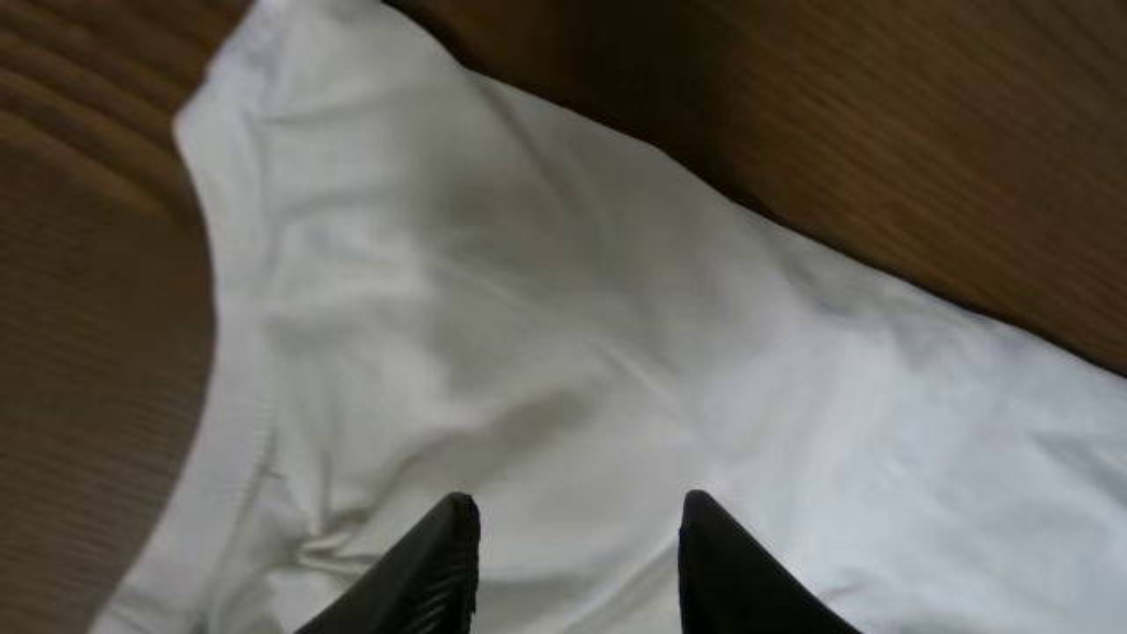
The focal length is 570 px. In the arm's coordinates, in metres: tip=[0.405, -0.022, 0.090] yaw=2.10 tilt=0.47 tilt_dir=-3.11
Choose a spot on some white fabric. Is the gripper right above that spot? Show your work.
White fabric: at (530, 331)
Where the gripper would land: (496, 404)
Gap right in the picture ~ 0.012 m
Gap up in the picture ~ 0.024 m
Picture right, in the arm's axes = (cos(yaw), sin(yaw)) = (cos(2.10), sin(2.10)) = (-0.505, 0.863)
Picture up, in the arm's axes = (-sin(yaw), cos(yaw)) = (-0.863, -0.505)
Move = gap right * picture right + gap up * picture up = 0.012 * (-0.505, 0.863) + 0.024 * (-0.863, -0.505) = (-0.027, -0.002) m
New position = tip + move = (0.405, -0.022) + (-0.027, -0.002) = (0.378, -0.024) m
Distance to move = sqrt((-0.027)**2 + (-0.002)**2) = 0.027 m
Lined up (within 0.02 m)? 0.027 >= 0.02, so no
